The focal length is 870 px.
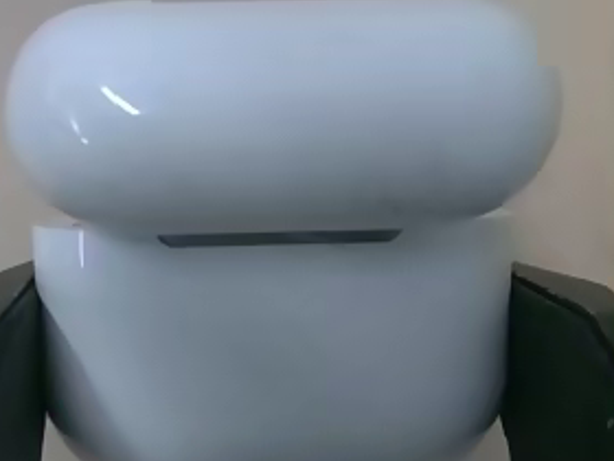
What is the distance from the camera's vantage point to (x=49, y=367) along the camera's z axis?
0.278 feet

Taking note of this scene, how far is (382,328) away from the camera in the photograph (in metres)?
0.083

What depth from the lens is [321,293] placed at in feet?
0.267

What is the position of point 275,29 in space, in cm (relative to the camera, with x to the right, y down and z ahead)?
(-0.3, -1.7, 7.3)

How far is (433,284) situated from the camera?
83 millimetres

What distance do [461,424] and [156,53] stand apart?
0.151ft

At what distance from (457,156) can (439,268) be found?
1.4 cm

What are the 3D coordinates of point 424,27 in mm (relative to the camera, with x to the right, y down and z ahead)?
(10, -17, 74)

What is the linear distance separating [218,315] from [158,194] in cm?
1.5

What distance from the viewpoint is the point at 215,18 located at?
7.3 centimetres

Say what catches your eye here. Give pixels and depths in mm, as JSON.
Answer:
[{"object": "white case", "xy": [279, 264], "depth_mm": 81}]

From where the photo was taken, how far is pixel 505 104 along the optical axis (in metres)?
0.074

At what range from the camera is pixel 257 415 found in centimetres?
8.3

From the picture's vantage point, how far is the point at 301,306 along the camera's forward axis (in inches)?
3.21

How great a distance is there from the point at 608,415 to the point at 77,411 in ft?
0.158
